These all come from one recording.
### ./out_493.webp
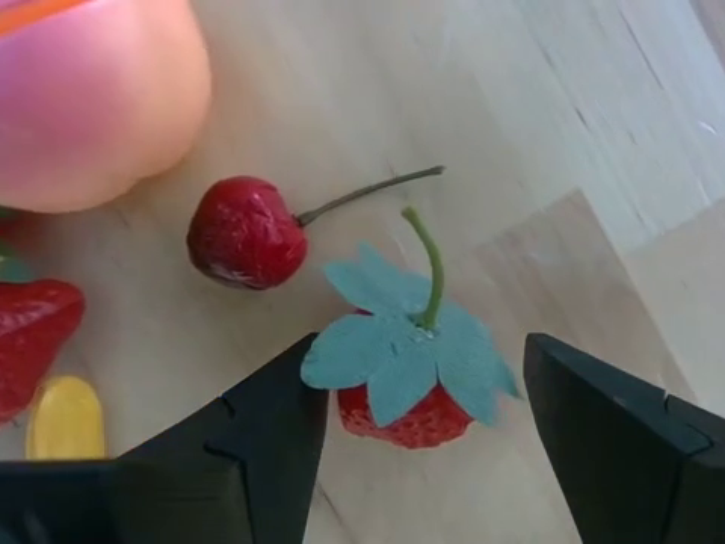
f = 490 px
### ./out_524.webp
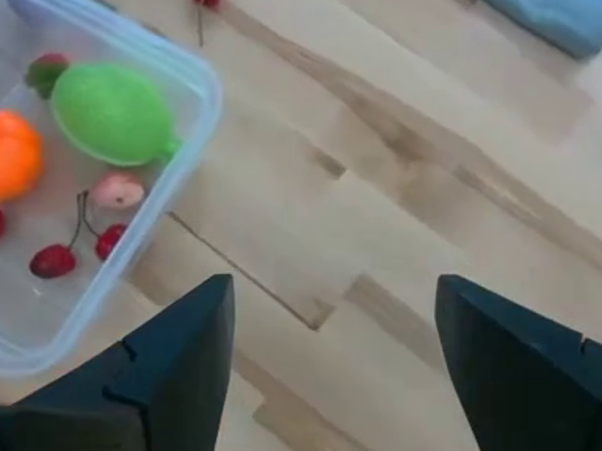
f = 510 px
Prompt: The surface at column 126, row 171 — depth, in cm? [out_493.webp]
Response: Its depth is about 9.0 centimetres.

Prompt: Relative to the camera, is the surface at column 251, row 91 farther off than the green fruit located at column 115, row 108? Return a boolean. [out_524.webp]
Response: true

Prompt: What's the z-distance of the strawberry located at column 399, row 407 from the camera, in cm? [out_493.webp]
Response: Its depth is about 9.6 centimetres.

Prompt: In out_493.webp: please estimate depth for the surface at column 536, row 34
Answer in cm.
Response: I'd say 11.0 centimetres.

